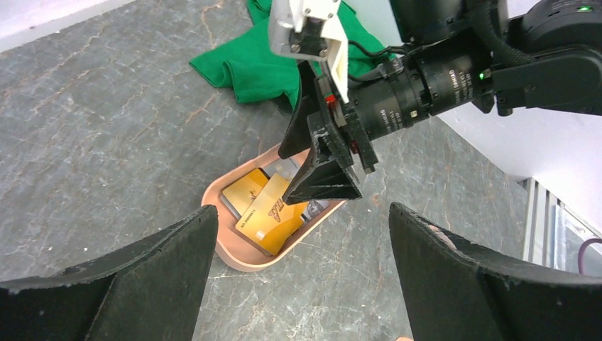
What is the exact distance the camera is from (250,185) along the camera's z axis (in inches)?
13.89

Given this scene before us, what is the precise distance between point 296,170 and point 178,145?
144 mm

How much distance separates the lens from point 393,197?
449mm

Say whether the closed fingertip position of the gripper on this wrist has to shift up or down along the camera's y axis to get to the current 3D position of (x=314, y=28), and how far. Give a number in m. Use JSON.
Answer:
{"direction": "up", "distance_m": 0.107}

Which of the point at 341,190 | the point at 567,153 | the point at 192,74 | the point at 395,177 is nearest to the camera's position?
the point at 341,190

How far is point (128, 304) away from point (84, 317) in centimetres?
1.5

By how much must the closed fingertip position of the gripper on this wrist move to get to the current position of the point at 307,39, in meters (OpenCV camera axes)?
(0.003, -0.102, 0.044)

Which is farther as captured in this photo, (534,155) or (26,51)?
(534,155)

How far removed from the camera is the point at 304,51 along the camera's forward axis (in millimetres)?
200

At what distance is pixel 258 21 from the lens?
1.620ft

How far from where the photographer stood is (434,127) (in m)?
0.564

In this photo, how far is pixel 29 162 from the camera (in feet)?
0.948

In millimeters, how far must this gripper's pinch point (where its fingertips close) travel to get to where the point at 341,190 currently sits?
142

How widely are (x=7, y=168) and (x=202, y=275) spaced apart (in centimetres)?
28.4

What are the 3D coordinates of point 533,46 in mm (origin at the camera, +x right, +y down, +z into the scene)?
(142, -78, 189)

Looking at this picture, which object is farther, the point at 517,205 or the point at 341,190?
the point at 517,205

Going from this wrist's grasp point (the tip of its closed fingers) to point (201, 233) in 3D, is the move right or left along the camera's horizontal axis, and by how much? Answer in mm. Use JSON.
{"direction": "left", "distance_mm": 40}

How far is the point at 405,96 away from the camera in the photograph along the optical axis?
23.8cm

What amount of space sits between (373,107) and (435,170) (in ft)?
1.045

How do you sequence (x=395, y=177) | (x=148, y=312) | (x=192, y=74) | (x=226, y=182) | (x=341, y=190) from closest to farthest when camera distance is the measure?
(x=148, y=312)
(x=341, y=190)
(x=226, y=182)
(x=192, y=74)
(x=395, y=177)

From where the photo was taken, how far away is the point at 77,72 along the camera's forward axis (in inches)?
13.58

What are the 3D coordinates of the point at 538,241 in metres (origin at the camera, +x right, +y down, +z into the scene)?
(0.411, 0.124, 0.536)

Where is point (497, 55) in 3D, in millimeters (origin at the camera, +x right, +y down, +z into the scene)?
(126, -76, 199)

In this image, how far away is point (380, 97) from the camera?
0.241 meters

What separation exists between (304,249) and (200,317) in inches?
5.14

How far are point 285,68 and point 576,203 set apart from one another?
63.6 cm

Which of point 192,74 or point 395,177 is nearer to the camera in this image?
point 192,74
